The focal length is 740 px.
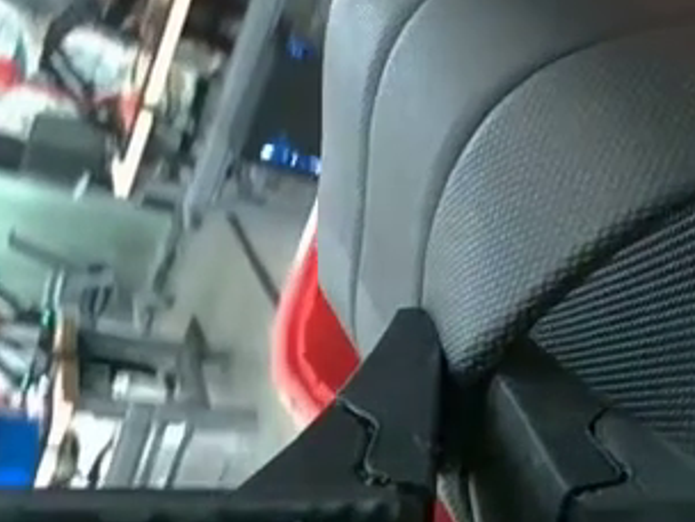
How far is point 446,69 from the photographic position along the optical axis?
103 mm

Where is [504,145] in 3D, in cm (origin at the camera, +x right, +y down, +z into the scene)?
(2.0, -1.5, 9.2)

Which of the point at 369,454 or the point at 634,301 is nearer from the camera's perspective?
the point at 369,454

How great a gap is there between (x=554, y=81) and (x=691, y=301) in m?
0.04

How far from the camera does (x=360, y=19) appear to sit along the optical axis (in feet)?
0.41

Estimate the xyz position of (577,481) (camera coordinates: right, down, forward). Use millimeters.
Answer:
(19, 18, 61)

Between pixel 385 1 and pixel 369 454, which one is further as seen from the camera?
pixel 385 1

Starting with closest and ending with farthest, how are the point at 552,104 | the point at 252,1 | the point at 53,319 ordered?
the point at 552,104
the point at 252,1
the point at 53,319

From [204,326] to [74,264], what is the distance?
34.14 inches

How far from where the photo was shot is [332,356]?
0.47 m

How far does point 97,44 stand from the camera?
3553mm

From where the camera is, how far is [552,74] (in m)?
0.09

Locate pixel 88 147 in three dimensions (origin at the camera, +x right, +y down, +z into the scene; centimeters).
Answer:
(-142.6, -62.9, 411.0)

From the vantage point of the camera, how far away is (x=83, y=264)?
4.50 metres

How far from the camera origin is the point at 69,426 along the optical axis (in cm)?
392.9

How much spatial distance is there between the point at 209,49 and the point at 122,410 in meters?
1.92

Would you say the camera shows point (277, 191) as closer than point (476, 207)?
No

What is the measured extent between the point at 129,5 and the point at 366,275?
3.72m

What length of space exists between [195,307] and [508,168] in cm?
499.6

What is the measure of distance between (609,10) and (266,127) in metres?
3.50

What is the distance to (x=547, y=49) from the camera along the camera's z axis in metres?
0.09

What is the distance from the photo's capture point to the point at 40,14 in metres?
3.43

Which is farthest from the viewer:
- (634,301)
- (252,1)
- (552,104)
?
(252,1)
